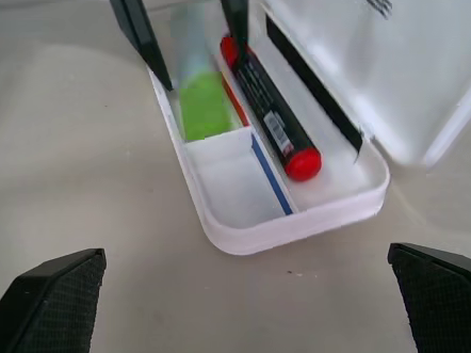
width across the red marker: 1.7 cm
